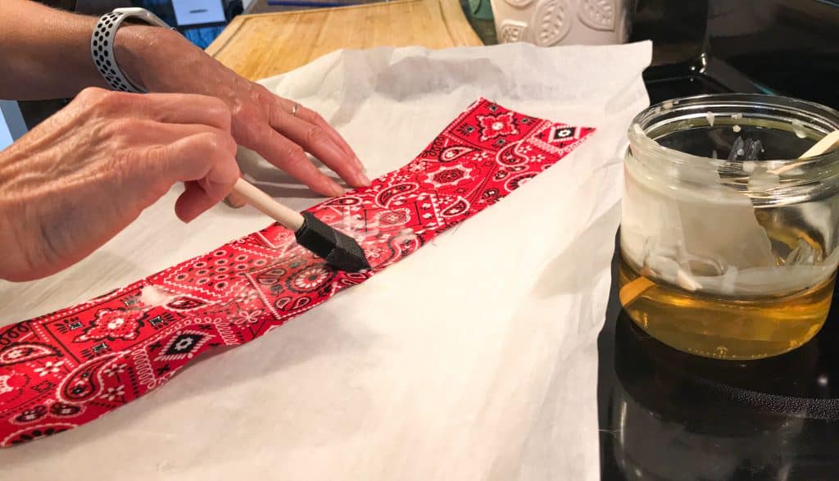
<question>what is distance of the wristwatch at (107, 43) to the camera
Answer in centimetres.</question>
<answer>around 66.6cm</answer>
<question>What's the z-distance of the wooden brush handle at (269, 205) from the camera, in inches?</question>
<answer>around 21.8in</answer>
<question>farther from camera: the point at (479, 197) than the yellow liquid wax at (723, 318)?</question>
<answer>yep</answer>
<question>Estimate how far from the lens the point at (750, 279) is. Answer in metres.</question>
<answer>around 0.421m</answer>
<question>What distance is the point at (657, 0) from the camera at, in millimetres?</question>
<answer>around 751mm</answer>
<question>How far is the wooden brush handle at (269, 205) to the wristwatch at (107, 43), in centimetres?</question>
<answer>around 21.2cm</answer>
